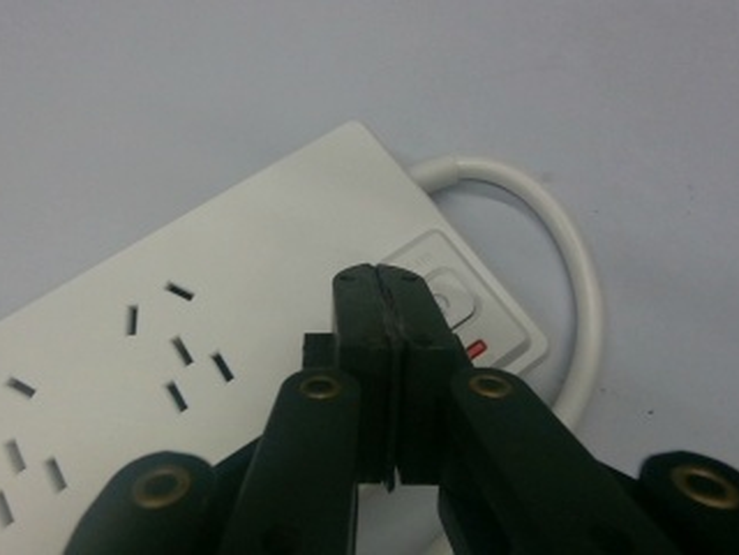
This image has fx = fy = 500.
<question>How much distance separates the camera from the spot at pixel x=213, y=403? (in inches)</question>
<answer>Approx. 4.6 inches.</answer>
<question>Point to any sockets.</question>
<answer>x=181, y=348</answer>
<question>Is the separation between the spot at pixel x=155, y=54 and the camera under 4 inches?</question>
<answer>Nope.</answer>
